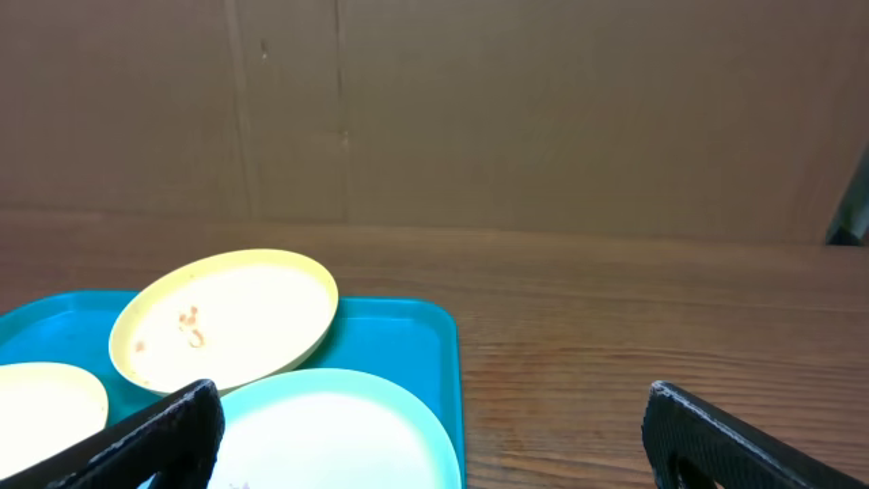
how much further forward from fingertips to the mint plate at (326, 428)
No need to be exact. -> Looks like 0.15 meters.
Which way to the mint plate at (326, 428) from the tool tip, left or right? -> For the mint plate at (326, 428), it's left.
